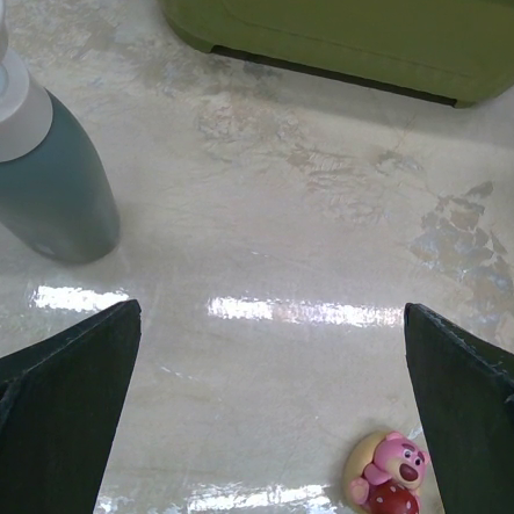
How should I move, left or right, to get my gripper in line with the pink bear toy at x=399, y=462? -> That's right.
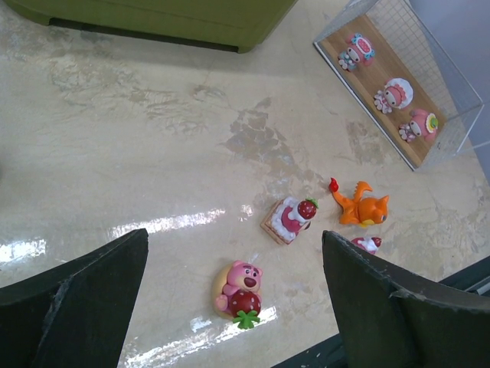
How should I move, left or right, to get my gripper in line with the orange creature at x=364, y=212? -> That's right.
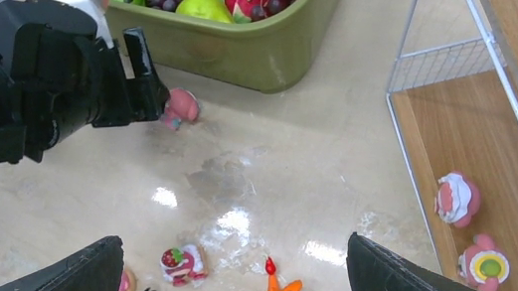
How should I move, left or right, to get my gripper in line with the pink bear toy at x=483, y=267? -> That's right.
